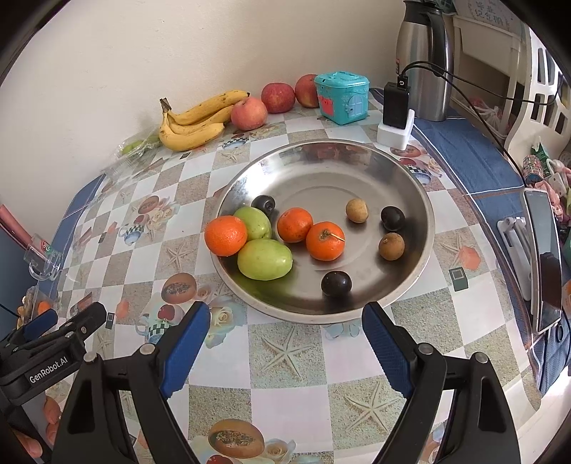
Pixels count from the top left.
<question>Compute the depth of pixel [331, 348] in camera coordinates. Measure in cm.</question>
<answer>17.0 centimeters.</answer>
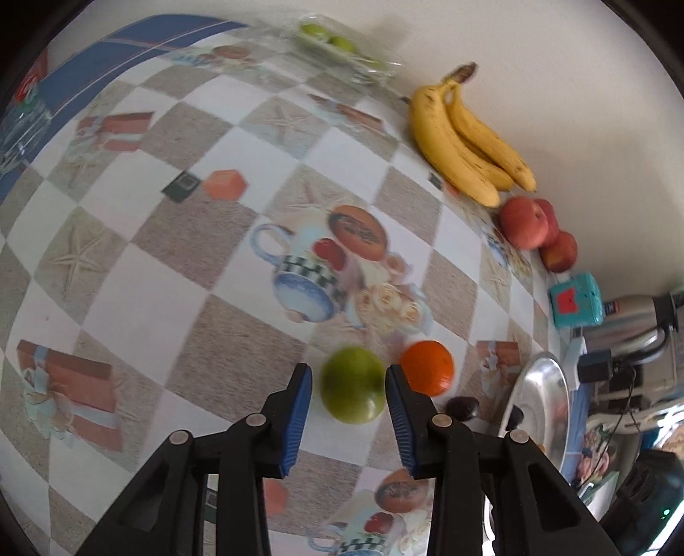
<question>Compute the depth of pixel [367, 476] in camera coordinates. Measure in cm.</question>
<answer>15.0 centimeters.</answer>
